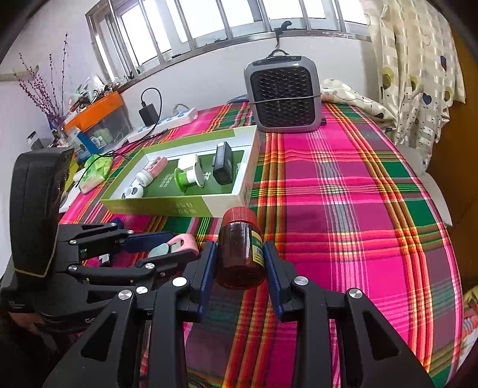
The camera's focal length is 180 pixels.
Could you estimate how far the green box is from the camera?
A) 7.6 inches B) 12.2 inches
A
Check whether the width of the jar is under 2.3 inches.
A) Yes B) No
A
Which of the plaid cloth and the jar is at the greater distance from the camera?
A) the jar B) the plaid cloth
B
